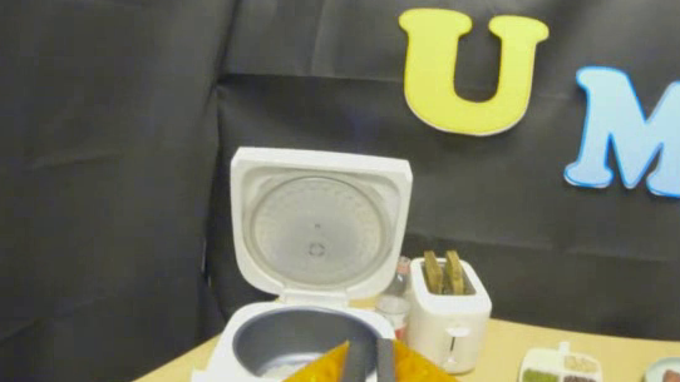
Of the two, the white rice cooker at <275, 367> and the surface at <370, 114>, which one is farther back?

The surface at <370, 114>

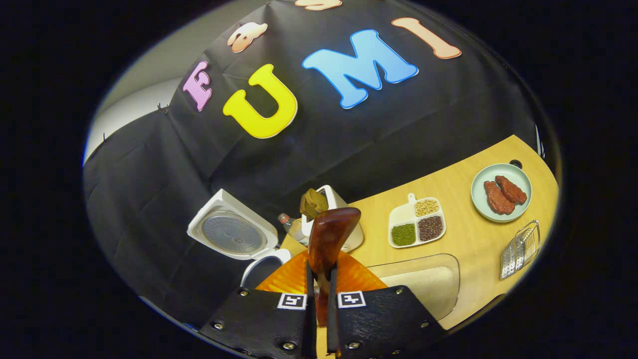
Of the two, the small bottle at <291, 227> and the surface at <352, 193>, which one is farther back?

The surface at <352, 193>

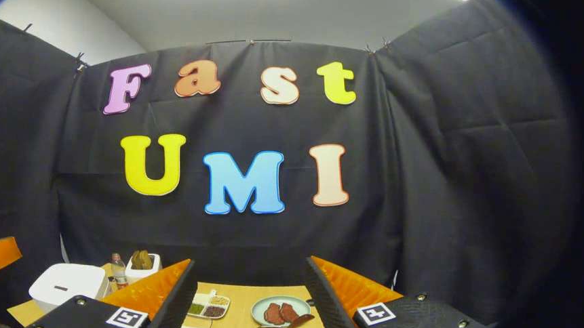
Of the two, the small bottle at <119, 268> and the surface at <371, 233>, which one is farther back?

The surface at <371, 233>

